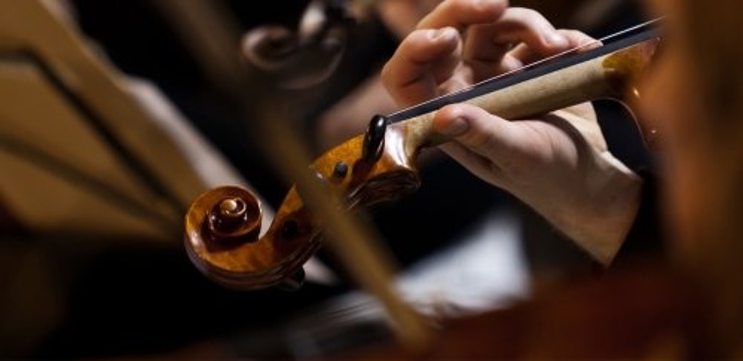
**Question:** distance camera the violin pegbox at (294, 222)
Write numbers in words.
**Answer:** Seven hundred four millimetres

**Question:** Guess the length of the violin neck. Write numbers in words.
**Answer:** One hundred twenty-one millimetres

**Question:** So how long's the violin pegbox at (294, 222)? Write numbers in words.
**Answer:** One hundred sixteen millimetres

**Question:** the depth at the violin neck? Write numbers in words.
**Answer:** Six hundred sixty-three millimetres

